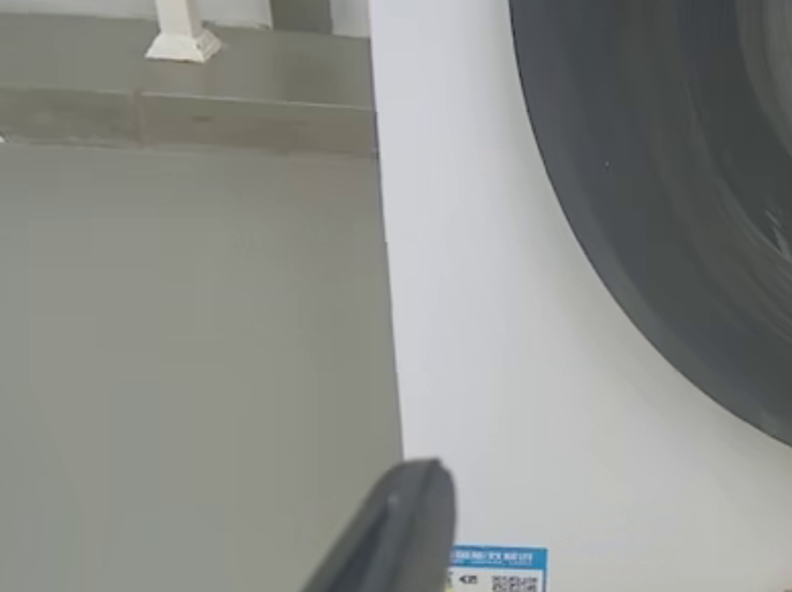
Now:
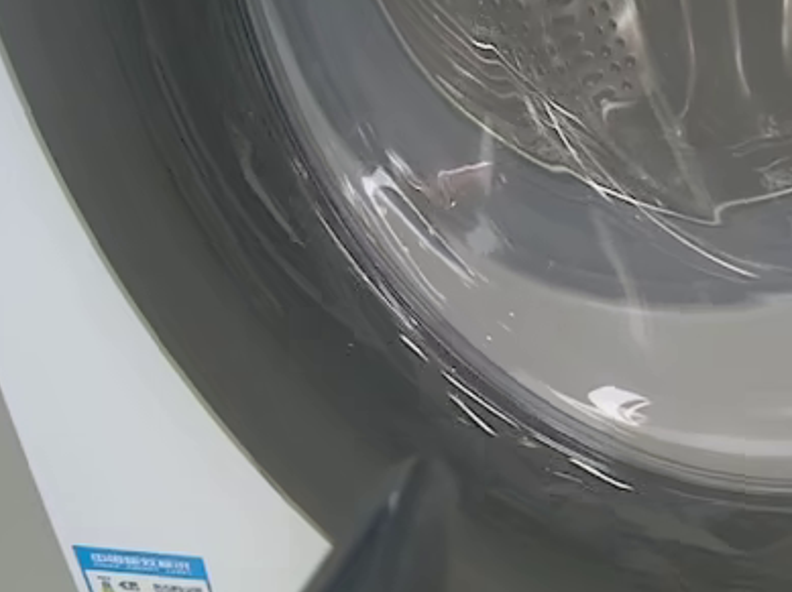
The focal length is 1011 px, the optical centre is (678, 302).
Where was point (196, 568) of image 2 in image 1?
[538, 559]
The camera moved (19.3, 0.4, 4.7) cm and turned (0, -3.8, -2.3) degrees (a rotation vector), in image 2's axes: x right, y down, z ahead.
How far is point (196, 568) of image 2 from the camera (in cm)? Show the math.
Same point in image 1: (538, 559)
Lens distortion: small
Corrected for the turn = (538, 559) rotated by (0, 3.8, 2.3) degrees = (596, 553)
Shift in x = 596 − 196 = 400 px
Pixels from centre = 596 − 678 = -82 px
Depth = (focal length × move right − pixels from centre × move ahead) / shift = (1011 × 19.3 − (-82) × 4.7) / 400 = (19512.3 − (-385.4)) / 400 = 19897.7 / 400 = 49.7 cm
